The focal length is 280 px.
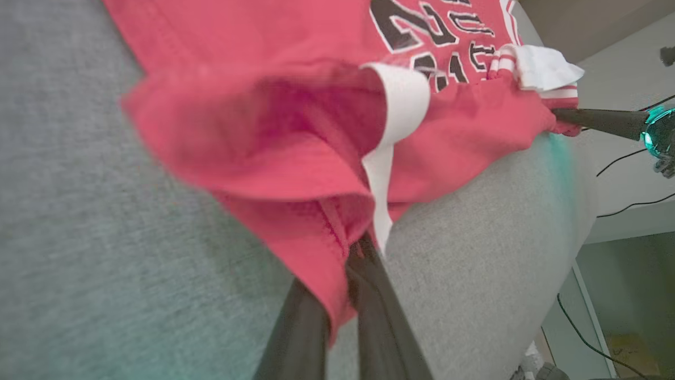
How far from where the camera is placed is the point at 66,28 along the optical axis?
0.279 ft

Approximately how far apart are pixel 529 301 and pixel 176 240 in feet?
0.84

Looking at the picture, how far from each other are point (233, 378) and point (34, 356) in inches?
2.05

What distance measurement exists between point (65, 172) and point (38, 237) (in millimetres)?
18

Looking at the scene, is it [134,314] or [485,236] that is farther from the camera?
[485,236]

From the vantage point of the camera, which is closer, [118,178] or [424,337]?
[118,178]

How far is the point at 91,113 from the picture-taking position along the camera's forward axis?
83 millimetres

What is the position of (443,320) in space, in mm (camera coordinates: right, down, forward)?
(61, 75, 155)

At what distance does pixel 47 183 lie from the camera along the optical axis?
0.239 ft

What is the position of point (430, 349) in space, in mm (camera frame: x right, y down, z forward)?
(50, 85, 144)

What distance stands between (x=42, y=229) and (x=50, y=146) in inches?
0.92

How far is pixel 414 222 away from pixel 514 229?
0.12m

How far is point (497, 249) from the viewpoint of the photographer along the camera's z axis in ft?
0.67

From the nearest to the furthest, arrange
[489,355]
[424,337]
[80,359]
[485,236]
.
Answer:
1. [80,359]
2. [424,337]
3. [489,355]
4. [485,236]

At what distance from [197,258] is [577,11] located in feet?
3.30

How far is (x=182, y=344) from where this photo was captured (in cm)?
8.1

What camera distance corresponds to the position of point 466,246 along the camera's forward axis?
18.2 cm

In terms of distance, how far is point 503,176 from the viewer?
23.4 centimetres

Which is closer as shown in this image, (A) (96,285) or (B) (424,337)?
(A) (96,285)

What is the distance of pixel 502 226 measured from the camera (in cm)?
21.6

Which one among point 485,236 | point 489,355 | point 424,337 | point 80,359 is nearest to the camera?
point 80,359

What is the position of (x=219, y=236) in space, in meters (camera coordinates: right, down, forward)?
(-0.040, 0.016, 0.094)

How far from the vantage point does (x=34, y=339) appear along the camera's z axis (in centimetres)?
6.4
